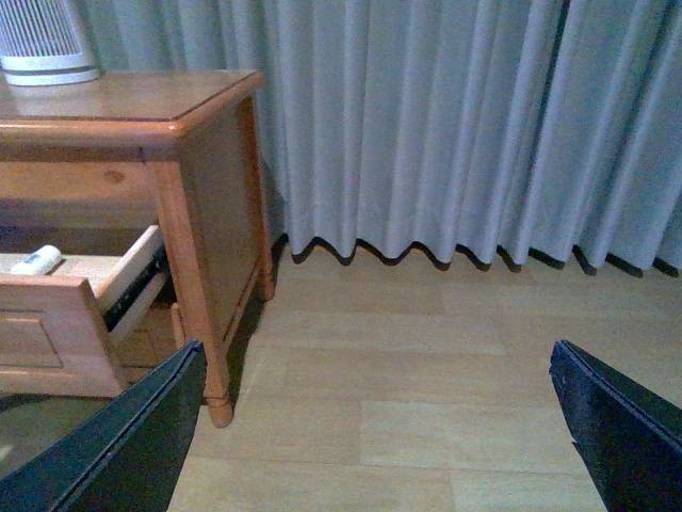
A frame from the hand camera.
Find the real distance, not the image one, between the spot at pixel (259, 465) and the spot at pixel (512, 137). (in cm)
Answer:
About 82.0 cm apart.
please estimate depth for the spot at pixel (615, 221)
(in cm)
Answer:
Roughly 103.9 cm from the viewpoint.
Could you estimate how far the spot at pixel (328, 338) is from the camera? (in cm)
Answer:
I'd say 90.7 cm.
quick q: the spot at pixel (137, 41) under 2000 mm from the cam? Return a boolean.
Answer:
true
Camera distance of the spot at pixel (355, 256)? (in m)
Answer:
Close to 1.182 m.
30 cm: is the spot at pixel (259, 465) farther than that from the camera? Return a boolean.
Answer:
true
